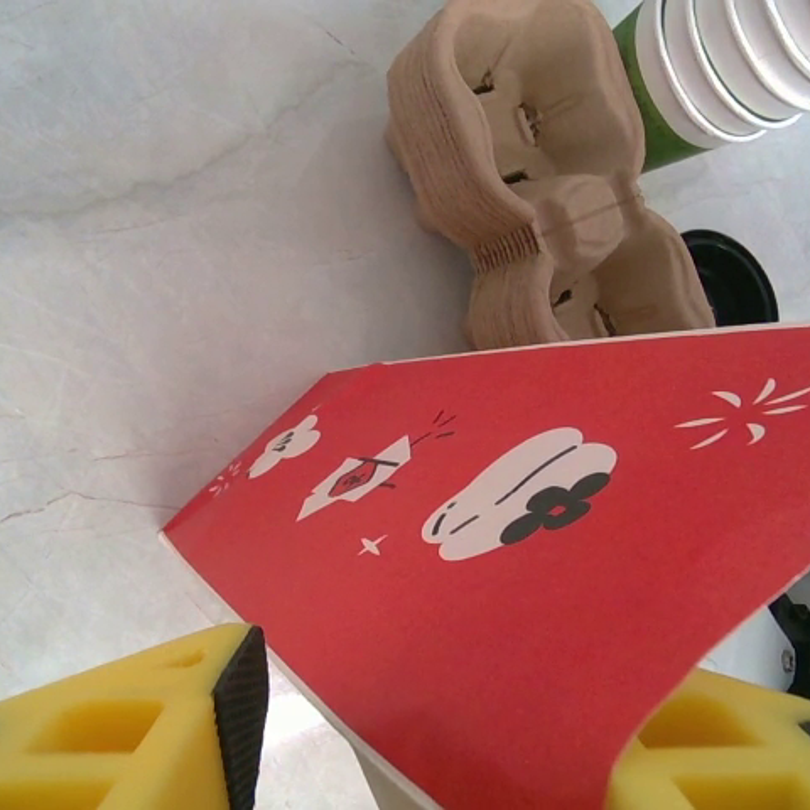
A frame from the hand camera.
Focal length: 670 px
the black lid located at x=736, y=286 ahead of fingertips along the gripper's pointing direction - 0.32 m
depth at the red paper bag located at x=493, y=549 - 0.11 m
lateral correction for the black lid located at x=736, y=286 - 0.21 m to the right
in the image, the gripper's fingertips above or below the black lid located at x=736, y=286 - below
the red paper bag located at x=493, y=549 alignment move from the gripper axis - 0.02 m to the right, 0.00 m up
